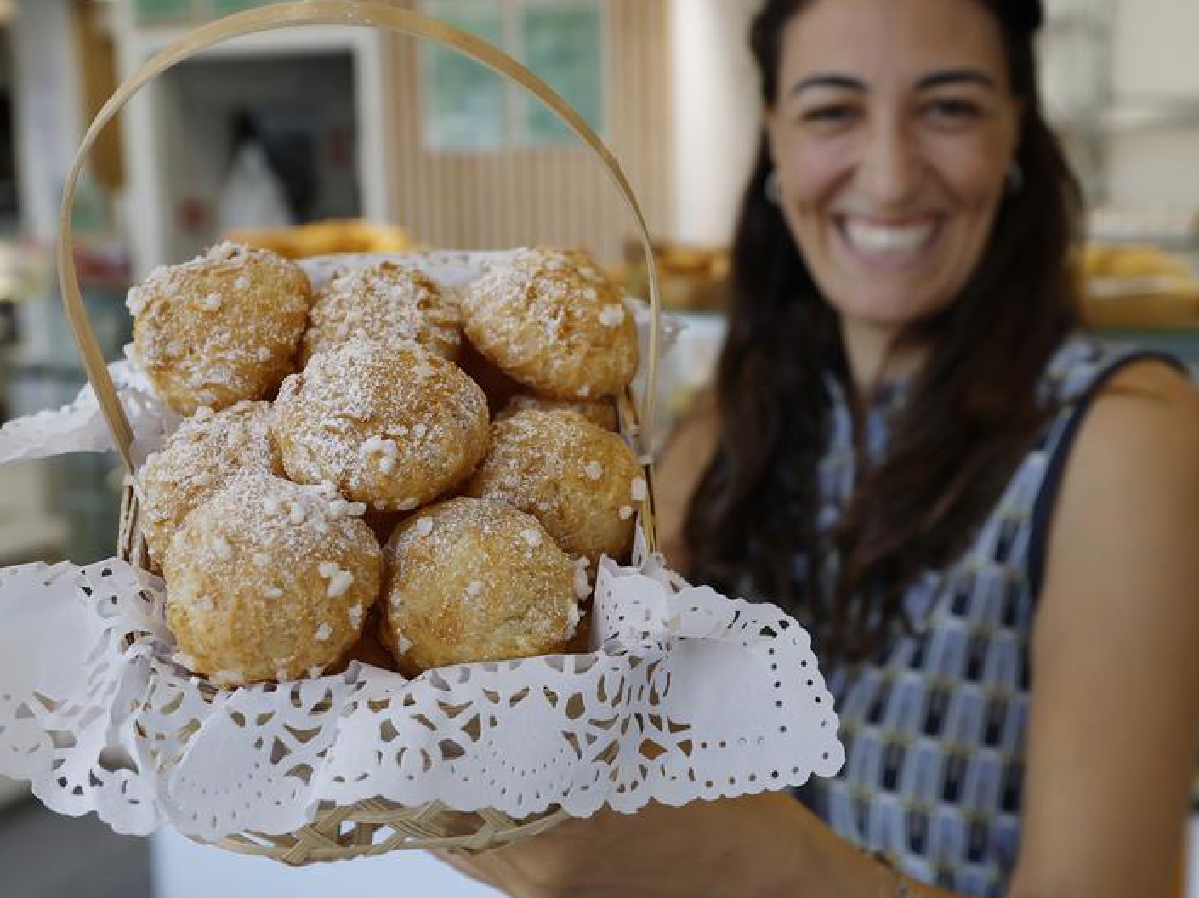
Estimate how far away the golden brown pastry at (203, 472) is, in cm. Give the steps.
Edges: (140, 527), (272, 408)
True size ≈ 10.6 cm
Apparent size = √((272 − 140)² + (527 − 408)²) = 178 px
Focal length ≈ 1310 px
Depth = focal length × true size / apparent size = 1310 × 10.6 / 178 = 78.0 cm
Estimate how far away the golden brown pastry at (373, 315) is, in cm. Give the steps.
Edges: (309, 316), (459, 317)
True size ≈ 9.9 cm
Apparent size = √((459 − 309)² + (317 − 316)²) = 150 px
Depth = focal length × true size / apparent size = 1310 × 9.9 / 150 = 86.5 cm
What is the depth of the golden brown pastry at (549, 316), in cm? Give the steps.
Edges: (462, 328), (638, 328)
True size ≈ 11.3 cm
Apparent size = 638 − 462 = 176 px
Depth = focal length × true size / apparent size = 1310 × 11.3 / 176 = 84.1 cm
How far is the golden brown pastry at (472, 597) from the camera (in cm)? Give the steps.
Edges: (383, 587), (591, 587)
True size ≈ 11.5 cm
Apparent size = 591 − 383 = 208 px
Depth = focal length × true size / apparent size = 1310 × 11.5 / 208 = 72.4 cm
